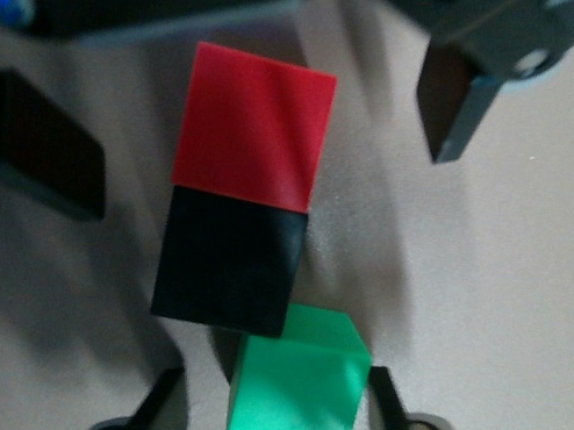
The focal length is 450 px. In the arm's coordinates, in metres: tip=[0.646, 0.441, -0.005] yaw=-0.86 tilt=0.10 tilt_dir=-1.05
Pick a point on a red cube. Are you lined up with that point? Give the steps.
Red cube: pixel (255, 128)
Spot straight below the gripper: (276, 385)
Offset right in the picture ≈ -0.005 m
Offset up in the picture ≈ 0.089 m
Picture right, in the arm's axes = (cos(yaw), sin(yaw)) = (cos(-0.86), sin(-0.86)) = (0.652, -0.758)
Picture up, in the arm's axes = (-sin(yaw), cos(yaw)) = (0.758, 0.652)
Move = offset right * picture right + offset up * picture up = -0.005 * (0.652, -0.758) + 0.089 * (0.758, 0.652) = (0.064, 0.062) m
New position = tip + move = (0.646, 0.441) + (0.064, 0.062) = (0.710, 0.503) m
Distance to move = sqrt(0.064^2 + 0.062^2) = 0.089 m
Lined up (within 0.02 m)? 0.089 >= 0.02, so no
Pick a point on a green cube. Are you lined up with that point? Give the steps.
Green cube: pixel (298, 394)
Spot straight below the gripper: (276, 385)
Offset right in the picture ≈ 0.004 m
Offset up in the picture ≈ 0.016 m
Picture right, in the arm's axes = (cos(yaw), sin(yaw)) = (cos(-0.86), sin(-0.86)) = (0.652, -0.758)
Picture up, in the arm's axes = (-sin(yaw), cos(yaw)) = (0.758, 0.652)
Move = offset right * picture right + offset up * picture up = 0.004 * (0.652, -0.758) + 0.016 * (0.758, 0.652) = (0.015, 0.007) m
New position = tip + move = (0.646, 0.441) + (0.015, 0.007) = (0.661, 0.448) m
Distance to move = sqrt(0.015^2 + 0.007^2) = 0.017 m
Lined up (within 0.02 m)? 0.017 < 0.02, so yes
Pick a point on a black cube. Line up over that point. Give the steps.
Black cube: pixel (228, 260)
Spot straight below the gripper: (276, 385)
Offset right in the picture ≈ -0.013 m
Offset up in the picture ≈ 0.055 m
Picture right, in the arm's axes = (cos(yaw), sin(yaw)) = (cos(-0.86), sin(-0.86)) = (0.652, -0.758)
Picture up, in the arm's axes = (-sin(yaw), cos(yaw)) = (0.758, 0.652)
Move = offset right * picture right + offset up * picture up = -0.013 * (0.652, -0.758) + 0.055 * (0.758, 0.652) = (0.033, 0.046) m
New position = tip + move = (0.646, 0.441) + (0.033, 0.046) = (0.679, 0.487) m
Distance to move = sqrt(0.033^2 + 0.046^2) = 0.057 m
Already lined up (within 0.02 m)? 0.057 >= 0.02, so no
